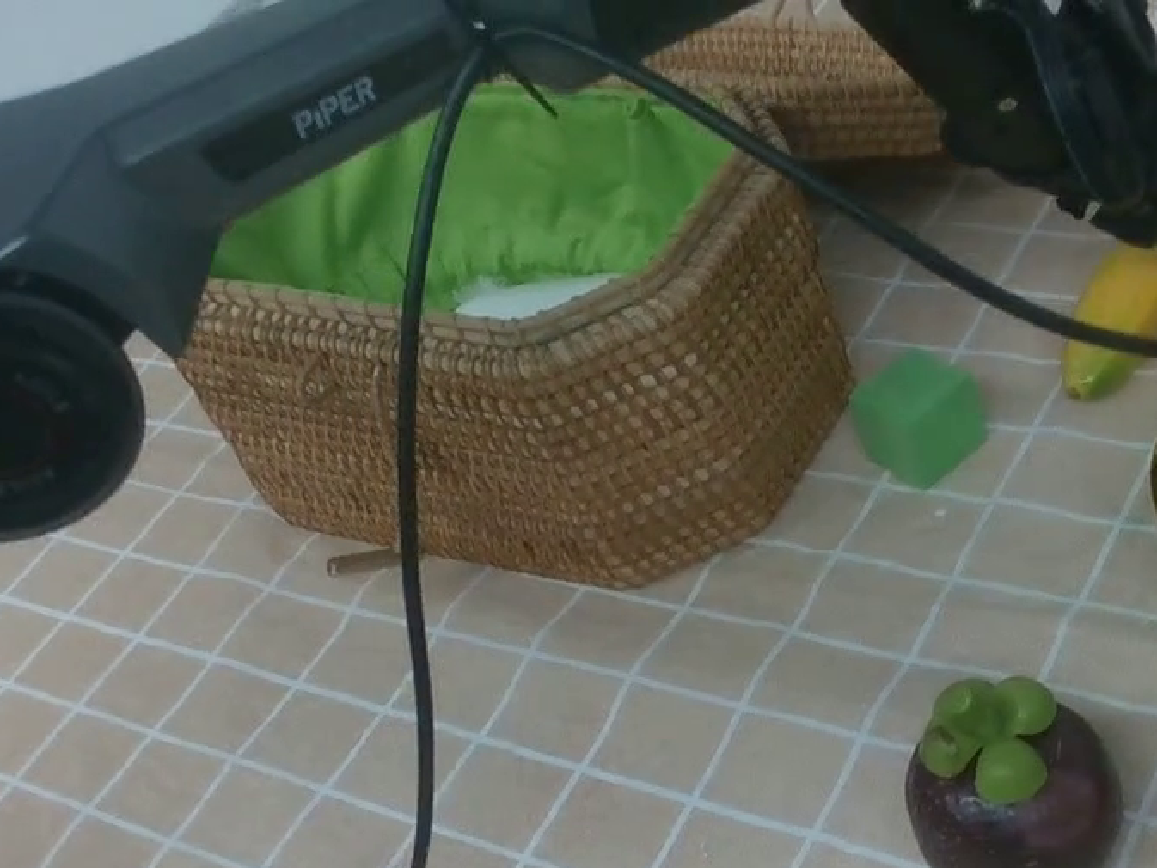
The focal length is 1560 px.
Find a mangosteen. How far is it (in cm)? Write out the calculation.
Pixel: (1008, 776)
Opposite edges: (906, 791), (1120, 791)
Span in pixels = 1120 - 906 = 214 px
Physical span ≈ 6.1 cm
Distance = focal length * physical span / span in pixels = 1560 * 6.1 / 214 = 44.5 cm
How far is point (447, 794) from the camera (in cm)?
57.1
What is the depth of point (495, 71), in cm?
38.3
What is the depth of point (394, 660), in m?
0.63
